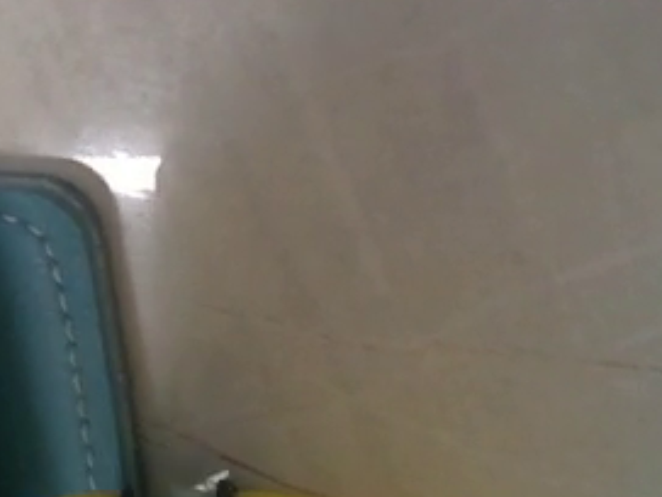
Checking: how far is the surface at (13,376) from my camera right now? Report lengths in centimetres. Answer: Approximately 8.8 centimetres
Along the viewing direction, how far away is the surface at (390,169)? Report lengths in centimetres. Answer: Approximately 7.3 centimetres
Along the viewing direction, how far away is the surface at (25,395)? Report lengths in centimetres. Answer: Approximately 8.9 centimetres
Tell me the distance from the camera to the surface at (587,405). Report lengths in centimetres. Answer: Approximately 7.9 centimetres
